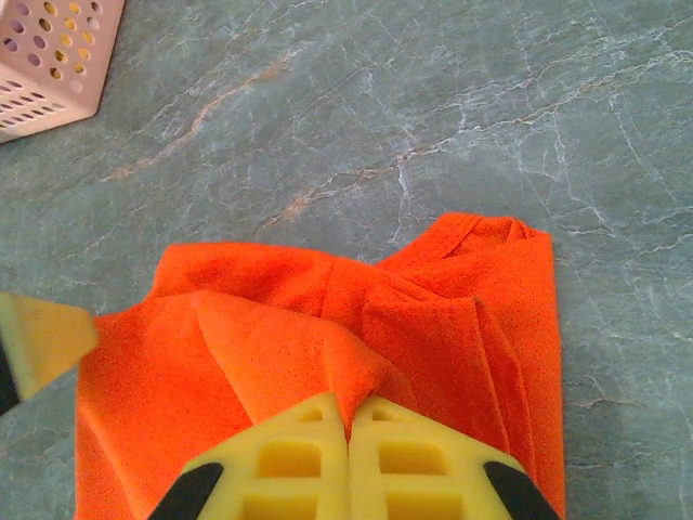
Seen from the camera, which is farther off, the spot at column 38, row 441 or the spot at column 552, row 192? spot at column 38, row 441
